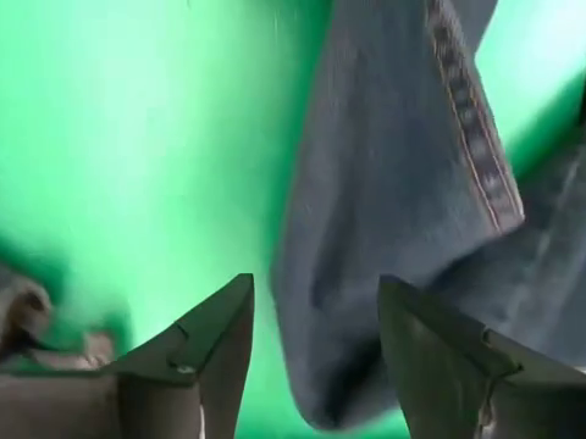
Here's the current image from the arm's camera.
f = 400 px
> Depth-wise, the point at (582,329) or the point at (27,318): which comes first?
point at (27,318)
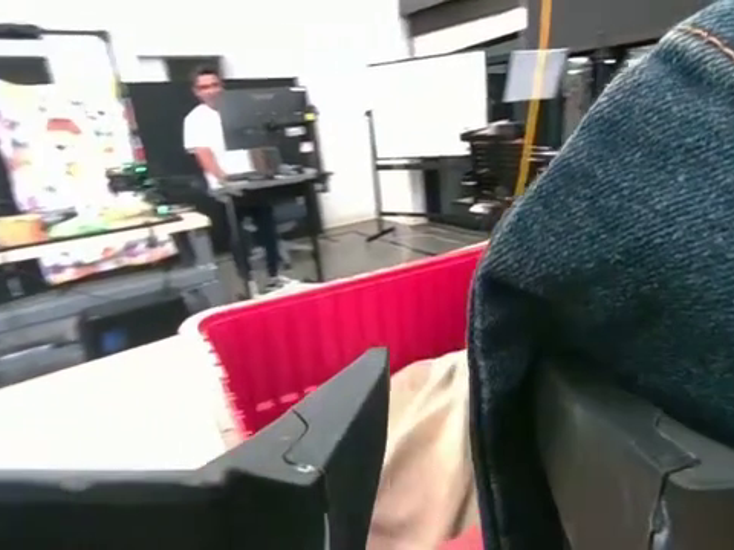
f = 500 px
> Depth-wise, the point at (633,326) or the point at (279,34): which comes first?
point at (633,326)
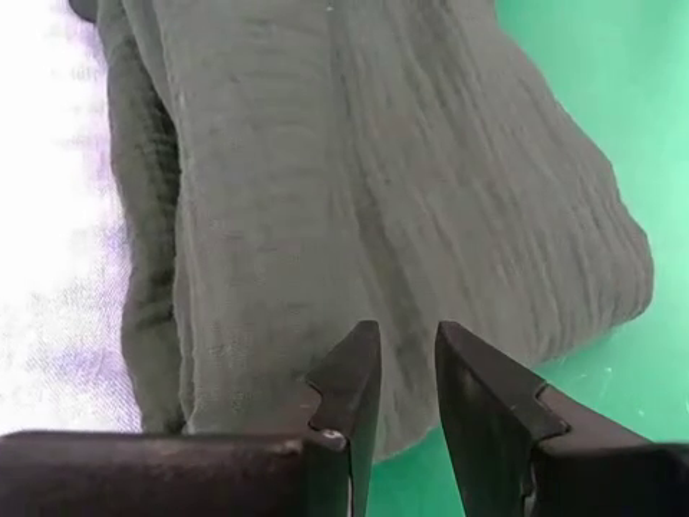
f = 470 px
> Depth-wise, the point at (457,125) or the point at (683,82): which comes first?
point at (457,125)
